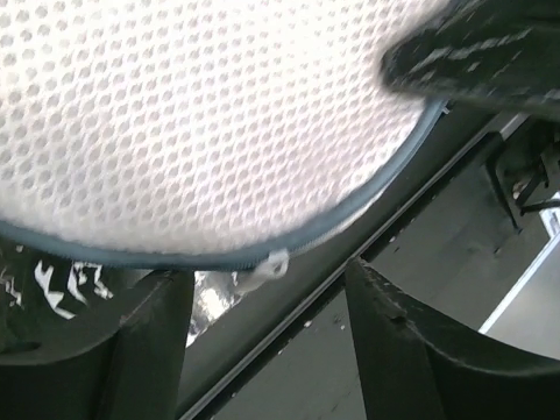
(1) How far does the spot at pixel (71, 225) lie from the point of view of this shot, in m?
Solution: Roughly 0.111 metres.
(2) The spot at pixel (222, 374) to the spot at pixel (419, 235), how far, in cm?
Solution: Roughly 16.9 centimetres.
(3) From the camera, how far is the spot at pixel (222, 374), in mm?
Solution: Roughly 267 millimetres.
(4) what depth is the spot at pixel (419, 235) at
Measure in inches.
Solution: Roughly 13.0 inches.
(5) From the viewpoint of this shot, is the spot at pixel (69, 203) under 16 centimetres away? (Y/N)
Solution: Y.
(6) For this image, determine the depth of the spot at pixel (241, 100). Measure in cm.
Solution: Roughly 11.5 centimetres.
